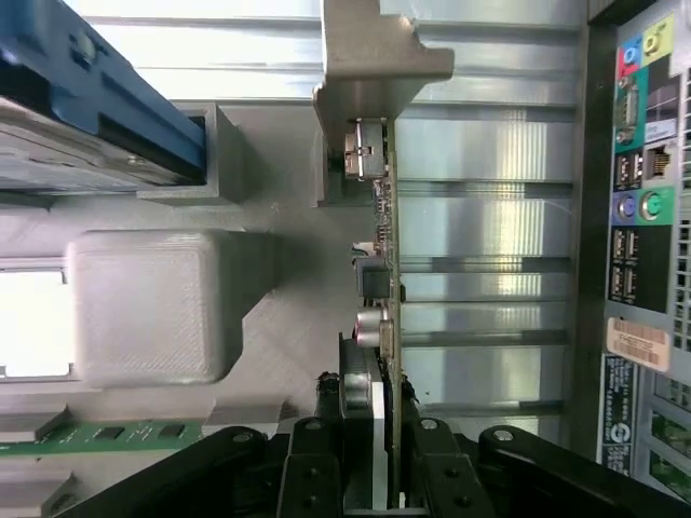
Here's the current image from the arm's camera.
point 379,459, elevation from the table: 11 centimeters
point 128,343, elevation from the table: 14 centimeters
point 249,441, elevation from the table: 12 centimeters
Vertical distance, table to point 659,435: 3 centimeters
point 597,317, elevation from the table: 2 centimeters
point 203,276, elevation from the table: 14 centimeters
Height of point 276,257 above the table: 0 centimeters
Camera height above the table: 22 centimeters
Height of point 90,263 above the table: 14 centimeters
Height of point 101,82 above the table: 12 centimeters
